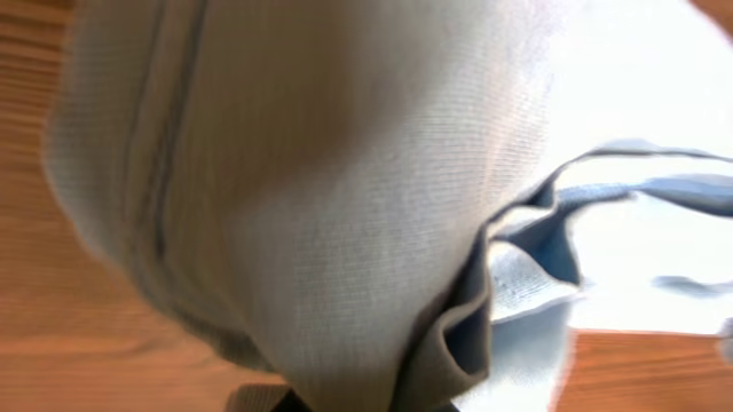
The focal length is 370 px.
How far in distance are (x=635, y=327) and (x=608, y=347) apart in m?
0.020

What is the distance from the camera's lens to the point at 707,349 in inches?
10.02

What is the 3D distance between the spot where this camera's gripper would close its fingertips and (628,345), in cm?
22.9

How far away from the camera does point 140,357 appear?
0.184m

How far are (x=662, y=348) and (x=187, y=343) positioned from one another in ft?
0.966

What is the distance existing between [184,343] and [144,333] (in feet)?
0.062

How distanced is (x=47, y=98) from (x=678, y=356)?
1.213 ft

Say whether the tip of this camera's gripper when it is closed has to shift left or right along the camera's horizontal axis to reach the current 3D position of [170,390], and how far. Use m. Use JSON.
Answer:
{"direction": "left", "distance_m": 0.108}

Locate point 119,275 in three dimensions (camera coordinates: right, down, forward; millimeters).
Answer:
(-104, 29, 154)

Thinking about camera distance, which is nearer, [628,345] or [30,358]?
[30,358]

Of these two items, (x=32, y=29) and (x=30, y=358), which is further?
(x=30, y=358)

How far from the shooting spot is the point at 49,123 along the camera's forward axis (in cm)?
11.6

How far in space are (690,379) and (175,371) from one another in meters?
0.355

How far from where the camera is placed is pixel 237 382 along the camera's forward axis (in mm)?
206

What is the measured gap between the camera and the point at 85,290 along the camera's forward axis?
0.156 m

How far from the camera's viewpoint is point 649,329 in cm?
23.2

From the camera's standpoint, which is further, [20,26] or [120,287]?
[120,287]

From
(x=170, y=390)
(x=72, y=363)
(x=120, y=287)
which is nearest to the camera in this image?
(x=120, y=287)

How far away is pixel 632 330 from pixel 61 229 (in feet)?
0.994

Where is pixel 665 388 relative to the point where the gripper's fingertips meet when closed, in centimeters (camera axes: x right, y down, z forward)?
(22.7, 10.4, 18.4)

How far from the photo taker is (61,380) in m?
0.186

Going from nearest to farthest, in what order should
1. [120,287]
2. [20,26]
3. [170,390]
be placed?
1. [20,26]
2. [120,287]
3. [170,390]

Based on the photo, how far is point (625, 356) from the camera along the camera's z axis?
24.6 cm

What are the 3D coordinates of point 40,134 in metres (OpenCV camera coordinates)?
(-0.105, -0.023, 0.118)

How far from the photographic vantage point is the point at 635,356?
0.248 meters

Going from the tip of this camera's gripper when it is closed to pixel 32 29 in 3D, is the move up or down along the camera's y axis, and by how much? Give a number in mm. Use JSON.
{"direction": "up", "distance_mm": 83}

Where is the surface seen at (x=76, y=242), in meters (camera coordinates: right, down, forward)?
(-0.113, 0.014, 0.142)
